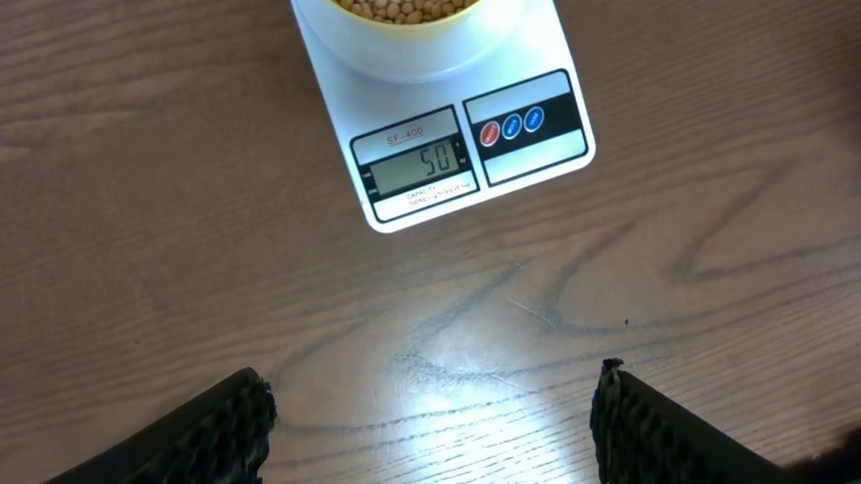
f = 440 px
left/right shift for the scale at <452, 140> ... right 1.2 cm
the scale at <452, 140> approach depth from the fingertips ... 19.9 cm
